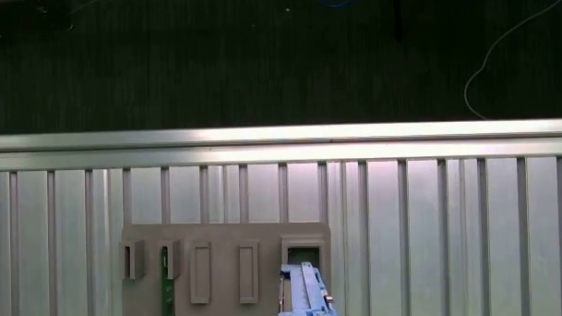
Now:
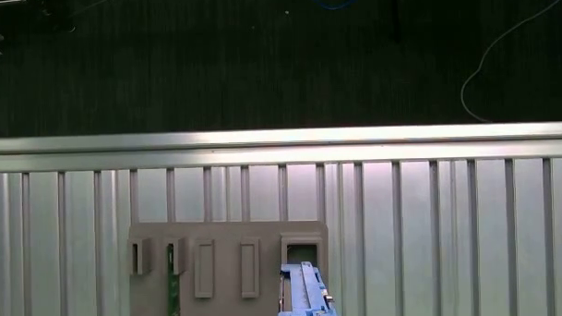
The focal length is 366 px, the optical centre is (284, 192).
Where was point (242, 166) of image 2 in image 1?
[240, 165]
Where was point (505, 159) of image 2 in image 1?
[517, 157]
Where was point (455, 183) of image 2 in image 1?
[464, 182]
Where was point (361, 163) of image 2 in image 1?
[365, 161]
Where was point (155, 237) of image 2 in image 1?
[148, 239]
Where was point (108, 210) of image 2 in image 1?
[100, 211]
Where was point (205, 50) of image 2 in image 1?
[204, 48]
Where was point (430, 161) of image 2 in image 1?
[438, 159]
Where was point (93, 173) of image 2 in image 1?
[84, 172]
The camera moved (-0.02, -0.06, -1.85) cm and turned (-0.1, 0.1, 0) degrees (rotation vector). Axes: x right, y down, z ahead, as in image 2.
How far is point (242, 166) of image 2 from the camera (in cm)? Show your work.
Same point in image 1: (240, 165)
Lens distortion: small
Without the rotation = (240, 165) rotated by (0.1, -0.1, 0) degrees = (239, 164)
Disparity in x = 239 - 242 = -3 px, too small to triangulate
Depth ≈ 38.5 cm
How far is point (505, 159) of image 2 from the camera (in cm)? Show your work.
Same point in image 1: (517, 157)
Lens distortion: small
Without the rotation = (517, 157) rotated by (0.1, -0.1, 0) degrees = (516, 156)
Disparity in x = 516 - 505 = 11 px
Pixels from centre = 516 - 284 = 232 px
Depth = (focal length × move right - pixels from centre × move ahead) / disparity = (366 × (-0.02) - 232 × (-1.85)) / 11 = (-7.32 - (-429.2)) / 11 = 421.88 / 11 = 38.4 cm
